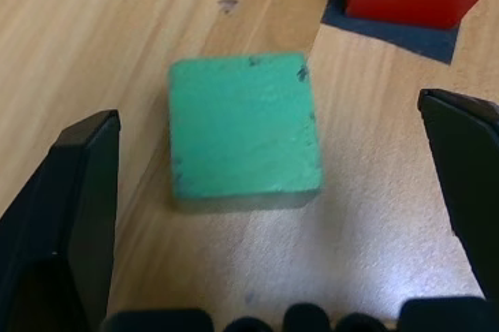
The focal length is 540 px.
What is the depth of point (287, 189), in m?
0.147
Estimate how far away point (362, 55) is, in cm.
19.6
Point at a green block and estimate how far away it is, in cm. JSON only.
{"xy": [244, 130], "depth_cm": 15.3}
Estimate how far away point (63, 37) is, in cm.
20.0
